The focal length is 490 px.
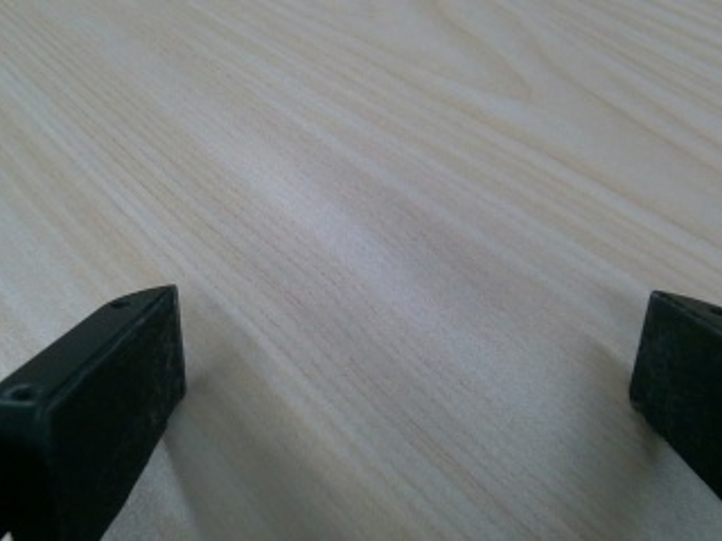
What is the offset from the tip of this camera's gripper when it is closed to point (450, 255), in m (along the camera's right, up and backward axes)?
(0.012, 0.010, -0.001)

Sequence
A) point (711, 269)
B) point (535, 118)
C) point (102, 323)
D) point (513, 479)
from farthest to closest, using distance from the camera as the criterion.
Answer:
1. point (535, 118)
2. point (711, 269)
3. point (513, 479)
4. point (102, 323)

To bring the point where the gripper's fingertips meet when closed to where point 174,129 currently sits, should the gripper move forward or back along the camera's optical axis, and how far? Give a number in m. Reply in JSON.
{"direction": "forward", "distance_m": 0.018}

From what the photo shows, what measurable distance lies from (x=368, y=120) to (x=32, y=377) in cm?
10.1

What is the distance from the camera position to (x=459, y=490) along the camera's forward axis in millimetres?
90

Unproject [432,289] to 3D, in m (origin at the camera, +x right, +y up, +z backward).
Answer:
(0.016, -0.004, -0.109)

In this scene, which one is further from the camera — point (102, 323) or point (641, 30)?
point (641, 30)

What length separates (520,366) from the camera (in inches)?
3.98

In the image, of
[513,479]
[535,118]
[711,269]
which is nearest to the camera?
[513,479]

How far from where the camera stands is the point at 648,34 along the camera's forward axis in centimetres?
15.0

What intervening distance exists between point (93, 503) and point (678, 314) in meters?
0.087

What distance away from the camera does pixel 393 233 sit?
0.116 metres

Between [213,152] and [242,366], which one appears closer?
[242,366]

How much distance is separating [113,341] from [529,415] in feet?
0.248

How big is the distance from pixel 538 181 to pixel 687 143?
4.4 centimetres

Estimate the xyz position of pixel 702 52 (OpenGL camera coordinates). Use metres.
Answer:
(0.102, 0.065, -0.146)

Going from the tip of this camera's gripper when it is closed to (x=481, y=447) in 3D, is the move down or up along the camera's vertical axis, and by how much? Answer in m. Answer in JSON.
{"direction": "down", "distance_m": 0.027}

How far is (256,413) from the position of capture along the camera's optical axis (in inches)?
3.80

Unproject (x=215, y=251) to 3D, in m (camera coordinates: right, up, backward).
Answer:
(-0.034, 0.004, -0.113)

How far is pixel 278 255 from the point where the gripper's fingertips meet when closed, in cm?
2.9

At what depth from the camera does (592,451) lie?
0.307ft

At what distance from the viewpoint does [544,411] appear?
0.097m

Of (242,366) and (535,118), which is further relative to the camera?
(535,118)

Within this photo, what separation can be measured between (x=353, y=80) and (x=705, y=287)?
0.103 m

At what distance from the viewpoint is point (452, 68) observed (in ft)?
0.466

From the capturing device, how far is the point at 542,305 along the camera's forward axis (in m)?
0.108
